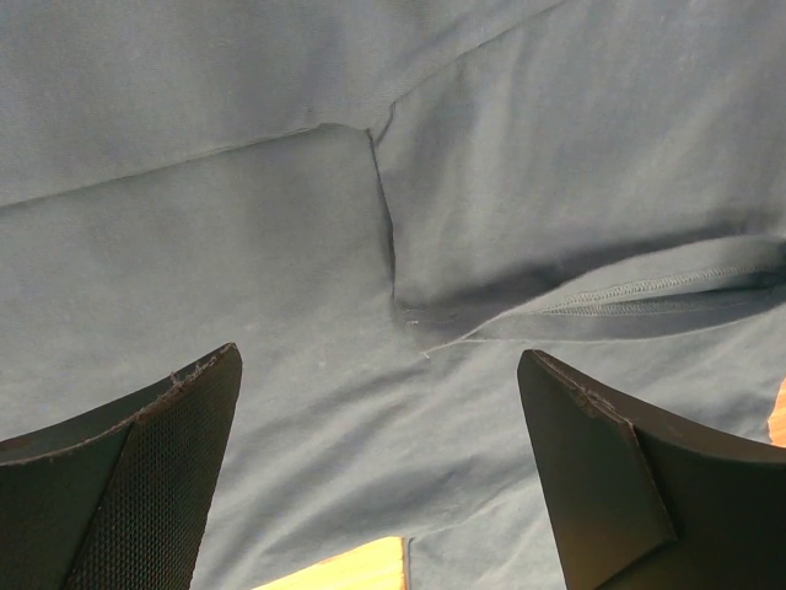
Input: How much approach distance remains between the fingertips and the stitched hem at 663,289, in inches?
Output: approximately 3.0in
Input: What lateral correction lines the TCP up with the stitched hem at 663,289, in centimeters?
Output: 14.1cm to the right
